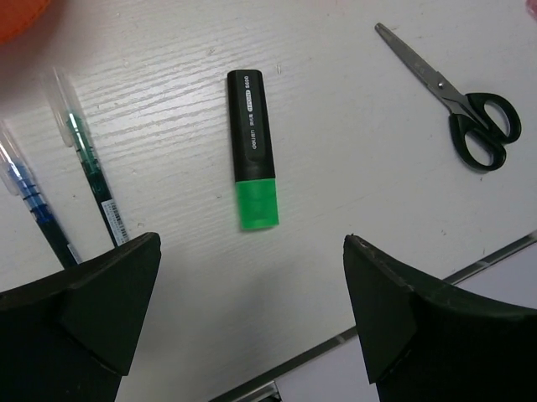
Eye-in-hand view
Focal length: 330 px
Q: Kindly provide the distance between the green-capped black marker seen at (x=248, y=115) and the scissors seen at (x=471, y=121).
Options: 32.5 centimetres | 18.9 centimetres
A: 18.9 centimetres
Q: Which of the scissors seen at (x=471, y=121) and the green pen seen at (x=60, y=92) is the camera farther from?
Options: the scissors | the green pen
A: the scissors
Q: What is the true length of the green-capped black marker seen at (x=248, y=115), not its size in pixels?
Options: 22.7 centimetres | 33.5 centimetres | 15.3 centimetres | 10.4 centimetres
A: 10.4 centimetres
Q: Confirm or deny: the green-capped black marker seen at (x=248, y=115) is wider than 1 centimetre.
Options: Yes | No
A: Yes
